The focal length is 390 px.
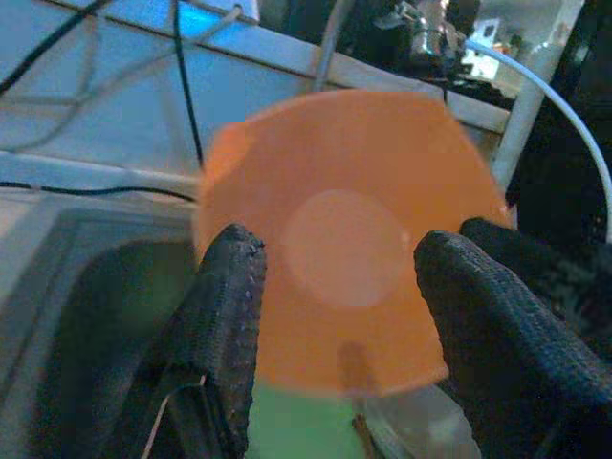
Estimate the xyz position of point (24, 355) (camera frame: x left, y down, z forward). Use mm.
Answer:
(168, 72, 229)

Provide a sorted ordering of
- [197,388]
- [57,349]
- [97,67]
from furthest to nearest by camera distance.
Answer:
[97,67]
[57,349]
[197,388]

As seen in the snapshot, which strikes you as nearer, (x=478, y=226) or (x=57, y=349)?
(x=478, y=226)

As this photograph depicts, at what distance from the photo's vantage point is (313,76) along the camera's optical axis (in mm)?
487

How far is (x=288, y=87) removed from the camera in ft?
1.620

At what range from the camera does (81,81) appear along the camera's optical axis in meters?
0.408

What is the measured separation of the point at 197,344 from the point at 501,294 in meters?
0.054

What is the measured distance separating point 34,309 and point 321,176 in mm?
221

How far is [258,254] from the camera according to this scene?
0.301ft

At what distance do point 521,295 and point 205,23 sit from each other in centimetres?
44.8

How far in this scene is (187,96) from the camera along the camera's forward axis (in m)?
0.396

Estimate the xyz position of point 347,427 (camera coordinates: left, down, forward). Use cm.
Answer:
(-4.7, 23.0, 45.5)

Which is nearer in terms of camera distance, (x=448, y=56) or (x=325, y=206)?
(x=325, y=206)

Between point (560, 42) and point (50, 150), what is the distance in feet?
2.108

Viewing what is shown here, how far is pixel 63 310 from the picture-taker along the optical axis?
0.903 ft

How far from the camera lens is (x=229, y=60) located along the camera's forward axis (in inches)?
17.91

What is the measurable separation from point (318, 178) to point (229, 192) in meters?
0.050

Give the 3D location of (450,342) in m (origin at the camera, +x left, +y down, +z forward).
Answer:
(-0.030, 0.023, 0.081)

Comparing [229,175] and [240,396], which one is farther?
[229,175]

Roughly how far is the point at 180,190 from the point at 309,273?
0.354m

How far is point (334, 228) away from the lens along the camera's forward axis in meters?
0.203

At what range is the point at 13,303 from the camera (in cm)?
26.5

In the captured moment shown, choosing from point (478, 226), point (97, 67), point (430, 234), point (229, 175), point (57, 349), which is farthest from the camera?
point (97, 67)
